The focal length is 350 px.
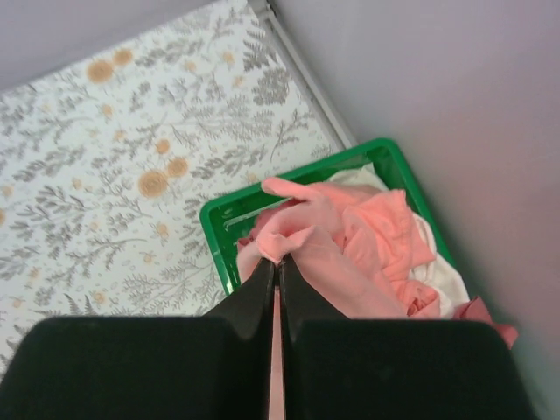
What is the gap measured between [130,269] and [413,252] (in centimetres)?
34.6

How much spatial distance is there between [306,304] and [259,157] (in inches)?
15.88

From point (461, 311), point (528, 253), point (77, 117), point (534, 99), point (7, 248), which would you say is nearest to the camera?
point (534, 99)

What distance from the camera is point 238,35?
522 mm

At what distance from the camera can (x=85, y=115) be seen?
498 millimetres

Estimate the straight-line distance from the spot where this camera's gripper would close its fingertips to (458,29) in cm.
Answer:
21.9

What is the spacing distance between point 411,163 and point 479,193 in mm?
99

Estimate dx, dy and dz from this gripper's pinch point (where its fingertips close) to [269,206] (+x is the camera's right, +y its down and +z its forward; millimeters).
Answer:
(-12, -29, 298)

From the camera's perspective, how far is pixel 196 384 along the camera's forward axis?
3.0 centimetres

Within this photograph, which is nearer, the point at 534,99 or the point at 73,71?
the point at 534,99

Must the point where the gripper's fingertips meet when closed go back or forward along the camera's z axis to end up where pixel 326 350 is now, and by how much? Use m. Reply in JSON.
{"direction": "back", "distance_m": 0.118}

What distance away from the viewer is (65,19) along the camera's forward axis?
0.475 metres

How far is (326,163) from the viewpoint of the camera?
1.338 feet

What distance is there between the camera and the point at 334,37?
1.366 feet

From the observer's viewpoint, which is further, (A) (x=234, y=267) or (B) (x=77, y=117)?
(B) (x=77, y=117)

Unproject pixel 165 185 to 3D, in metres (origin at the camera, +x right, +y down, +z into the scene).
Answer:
(-0.157, -0.038, 0.470)

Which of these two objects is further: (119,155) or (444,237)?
(119,155)

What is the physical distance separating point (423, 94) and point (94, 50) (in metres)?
0.487

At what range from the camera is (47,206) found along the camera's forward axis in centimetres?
46.8

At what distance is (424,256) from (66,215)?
0.456 meters

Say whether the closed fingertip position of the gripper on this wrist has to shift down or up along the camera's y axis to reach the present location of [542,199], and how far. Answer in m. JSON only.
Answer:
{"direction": "up", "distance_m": 0.030}

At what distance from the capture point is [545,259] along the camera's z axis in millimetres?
275

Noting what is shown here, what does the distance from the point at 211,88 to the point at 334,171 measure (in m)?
0.226

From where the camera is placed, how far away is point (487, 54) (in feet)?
0.758

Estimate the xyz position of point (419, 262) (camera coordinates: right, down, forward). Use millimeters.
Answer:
(143, 50, 352)

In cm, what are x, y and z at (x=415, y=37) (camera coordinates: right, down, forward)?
(11.4, -14.9, 28.7)

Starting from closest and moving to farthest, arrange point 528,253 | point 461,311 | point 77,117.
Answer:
point 528,253, point 461,311, point 77,117
